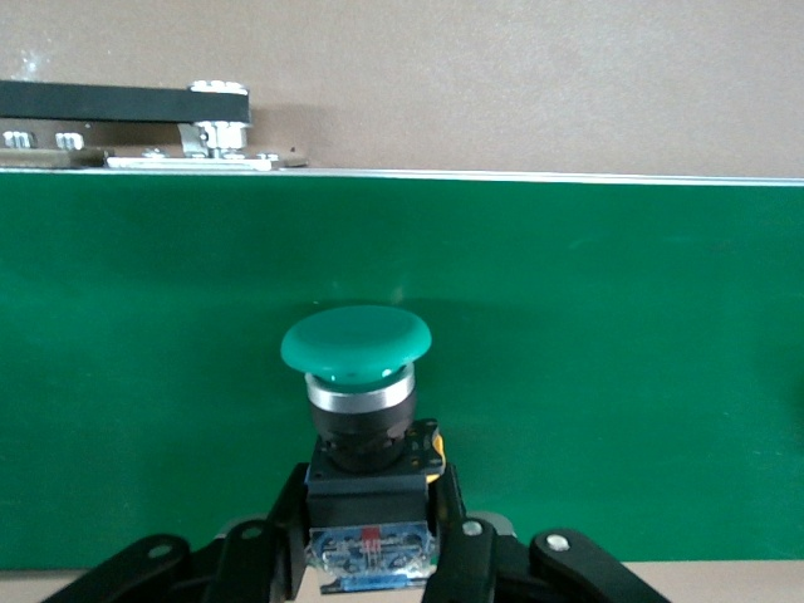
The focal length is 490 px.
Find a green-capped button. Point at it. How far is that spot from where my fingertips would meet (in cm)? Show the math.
Where the fingertips would meet: at (375, 491), depth: about 16.4 cm
Green-capped button: at (349, 344), depth: about 13.1 cm
Forward = object depth - fingertip depth = 13.1 - 16.4 = -3.3 cm
Right of the fingertips: about -0.5 cm
Down from the fingertips: about -5.2 cm
Total distance = sqrt(forward^2 + right^2 + down^2) = sqrt((-3.3)^2 + (-0.5)^2 + (-5.2)^2) = 6.2 cm
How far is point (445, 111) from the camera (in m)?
0.204
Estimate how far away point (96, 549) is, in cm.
18.4
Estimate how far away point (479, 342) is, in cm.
16.1
